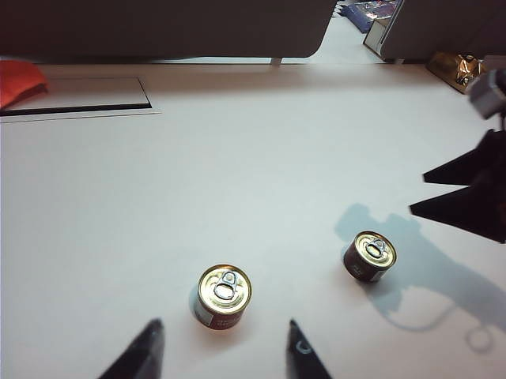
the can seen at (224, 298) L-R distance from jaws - 3cm left
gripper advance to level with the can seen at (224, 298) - 19cm
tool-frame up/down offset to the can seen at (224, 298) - 18cm down
